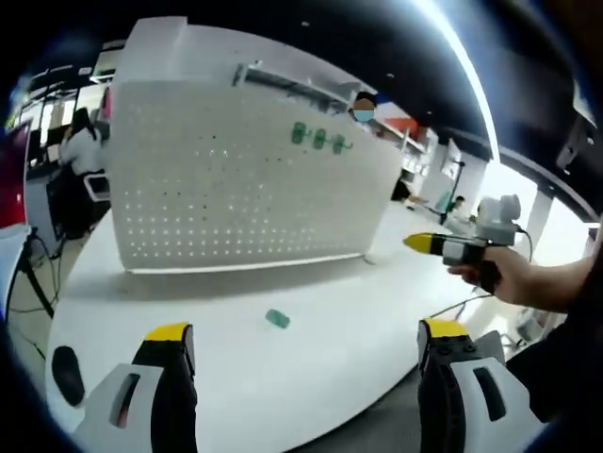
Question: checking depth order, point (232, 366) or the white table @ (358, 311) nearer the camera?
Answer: point (232, 366)

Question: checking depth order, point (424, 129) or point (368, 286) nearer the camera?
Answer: point (368, 286)

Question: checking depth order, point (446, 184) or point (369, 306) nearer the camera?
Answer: point (369, 306)

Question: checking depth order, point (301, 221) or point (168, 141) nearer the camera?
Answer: point (168, 141)

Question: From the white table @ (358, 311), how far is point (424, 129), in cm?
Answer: approx. 501.9 centimeters

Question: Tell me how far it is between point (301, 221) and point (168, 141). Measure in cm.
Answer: approx. 33.1 centimeters

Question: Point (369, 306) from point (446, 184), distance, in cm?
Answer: approx. 511.0 centimeters

